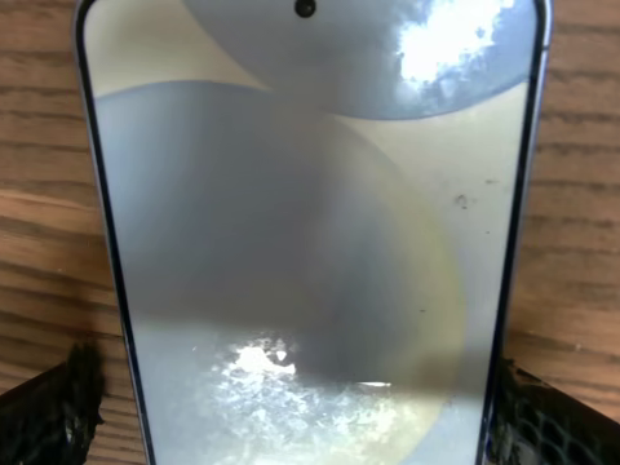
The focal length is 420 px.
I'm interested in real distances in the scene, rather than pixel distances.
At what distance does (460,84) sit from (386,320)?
0.161ft

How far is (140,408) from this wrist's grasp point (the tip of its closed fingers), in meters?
0.036

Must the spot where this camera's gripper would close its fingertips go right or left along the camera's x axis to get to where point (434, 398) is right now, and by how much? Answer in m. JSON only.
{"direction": "right", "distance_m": 0.033}

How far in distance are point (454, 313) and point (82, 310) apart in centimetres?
8.1

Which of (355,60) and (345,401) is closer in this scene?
(355,60)

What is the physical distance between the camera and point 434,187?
80 millimetres

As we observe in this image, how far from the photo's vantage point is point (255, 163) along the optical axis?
0.078 meters

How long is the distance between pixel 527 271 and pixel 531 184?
19 mm

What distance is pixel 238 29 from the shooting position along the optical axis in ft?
0.238

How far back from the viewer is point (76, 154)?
0.079 meters

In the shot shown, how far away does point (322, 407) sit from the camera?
0.320ft

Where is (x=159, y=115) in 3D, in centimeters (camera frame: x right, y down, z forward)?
(-2.8, -2.2, 7.7)

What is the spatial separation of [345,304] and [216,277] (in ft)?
0.091

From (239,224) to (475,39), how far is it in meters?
0.053

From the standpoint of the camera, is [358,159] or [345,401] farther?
[345,401]

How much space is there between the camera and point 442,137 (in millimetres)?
77

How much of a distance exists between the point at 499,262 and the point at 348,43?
0.174 ft

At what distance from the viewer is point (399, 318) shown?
0.299ft

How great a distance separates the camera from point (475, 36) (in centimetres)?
7.2

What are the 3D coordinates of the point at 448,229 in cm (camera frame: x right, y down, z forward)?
(2.7, -0.1, 8.4)

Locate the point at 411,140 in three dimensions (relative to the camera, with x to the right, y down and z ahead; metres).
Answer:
(0.018, -0.017, 0.076)

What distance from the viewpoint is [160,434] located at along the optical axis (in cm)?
9.9

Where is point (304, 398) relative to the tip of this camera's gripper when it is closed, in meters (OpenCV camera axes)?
(0.003, 0.004, 0.001)
